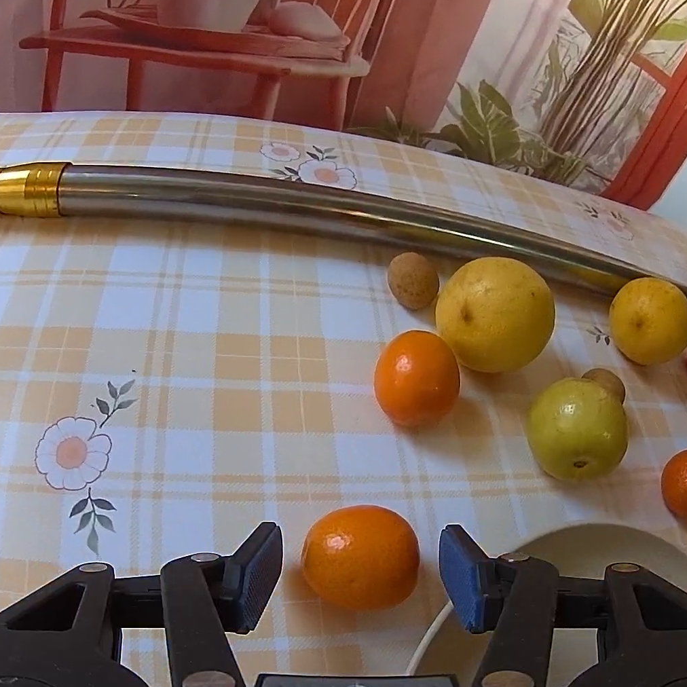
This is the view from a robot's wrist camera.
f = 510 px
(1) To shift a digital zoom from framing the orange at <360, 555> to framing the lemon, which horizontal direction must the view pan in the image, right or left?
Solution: Right.
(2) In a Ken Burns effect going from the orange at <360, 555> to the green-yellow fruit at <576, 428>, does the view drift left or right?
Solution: Right.
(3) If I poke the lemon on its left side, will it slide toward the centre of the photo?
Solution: No.
